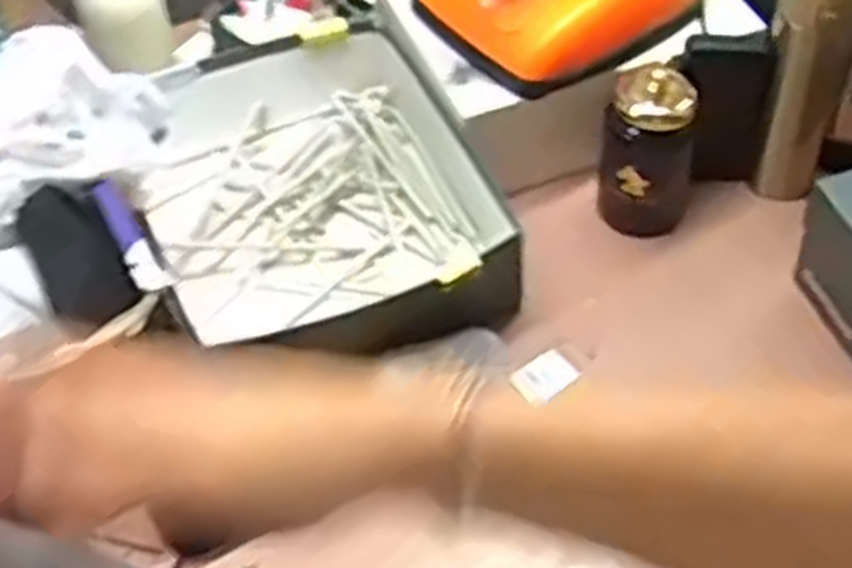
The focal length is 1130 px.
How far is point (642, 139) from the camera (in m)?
0.91
